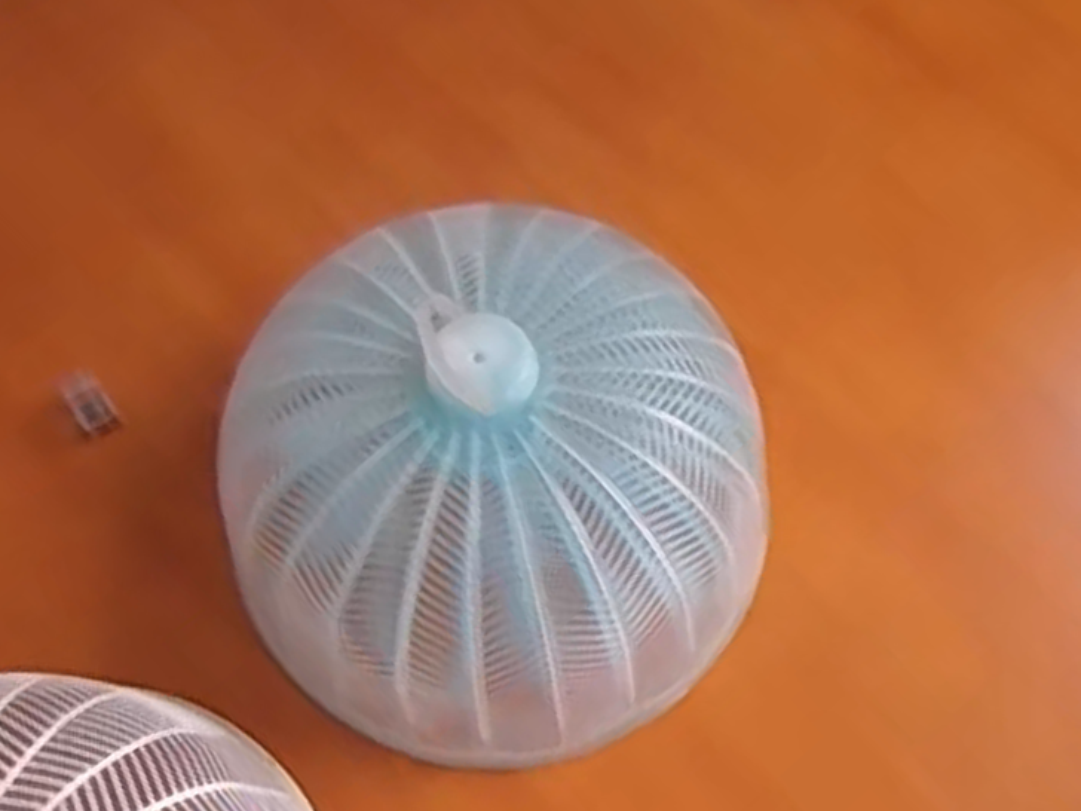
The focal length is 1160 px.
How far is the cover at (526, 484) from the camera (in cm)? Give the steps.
Edge pixels: (492, 203), (492, 770)
True size ~ 24.0 cm
Apparent size = 770 - 203 = 567 px
Depth = focal length * true size / apparent size = 1160 * 24.0 / 567 = 49.1 cm
